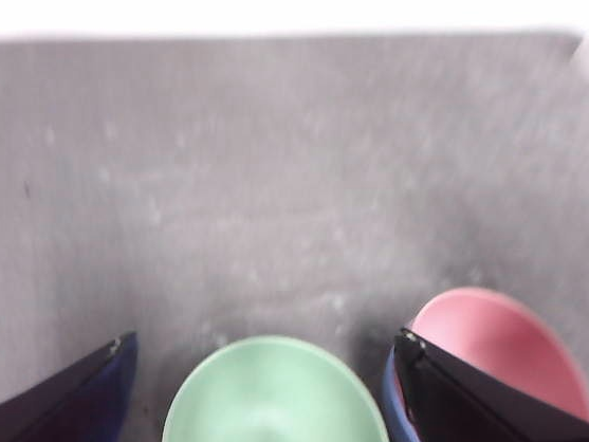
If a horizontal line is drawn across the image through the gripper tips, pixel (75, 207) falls above it.
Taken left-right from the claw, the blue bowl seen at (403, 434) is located 10 cm right.
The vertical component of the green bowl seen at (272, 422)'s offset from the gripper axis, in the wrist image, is 19 cm down.
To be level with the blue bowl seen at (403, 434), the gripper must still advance 17 cm.
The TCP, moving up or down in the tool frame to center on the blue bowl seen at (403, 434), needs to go 18 cm down.
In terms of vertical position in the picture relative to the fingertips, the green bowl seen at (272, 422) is further down.
